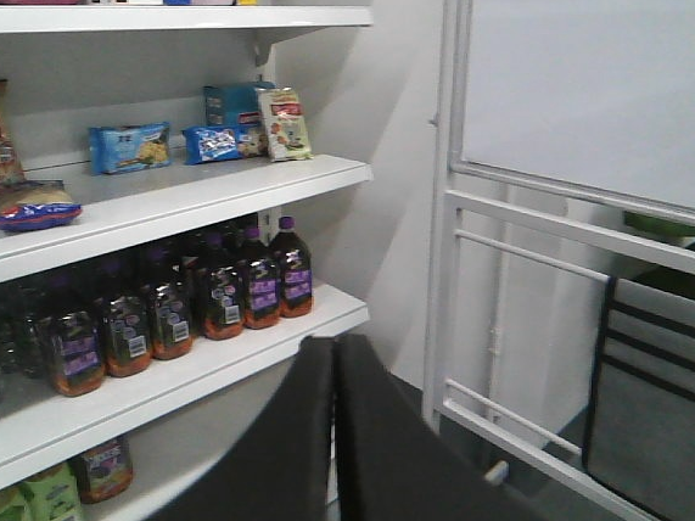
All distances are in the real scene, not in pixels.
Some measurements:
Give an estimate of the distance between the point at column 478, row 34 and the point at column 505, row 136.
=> 13.9 centimeters
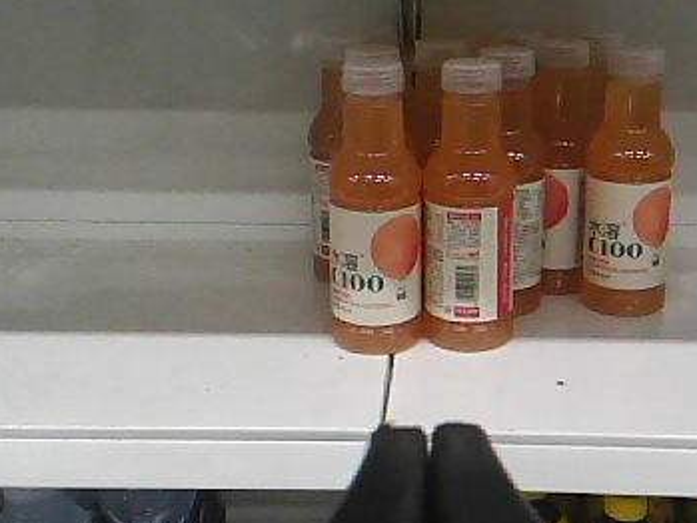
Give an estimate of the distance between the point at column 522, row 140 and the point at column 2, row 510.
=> 44.6 centimeters
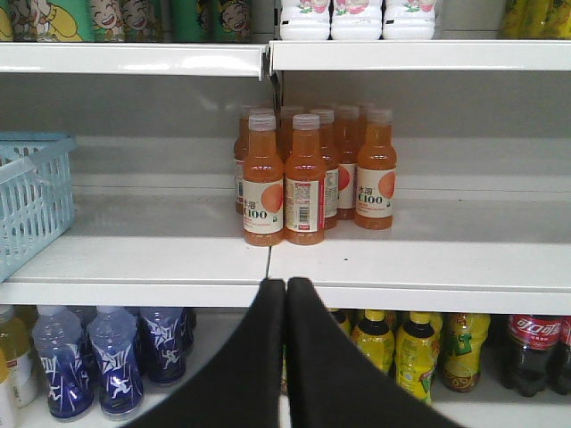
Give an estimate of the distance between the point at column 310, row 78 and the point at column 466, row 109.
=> 29.6 centimeters
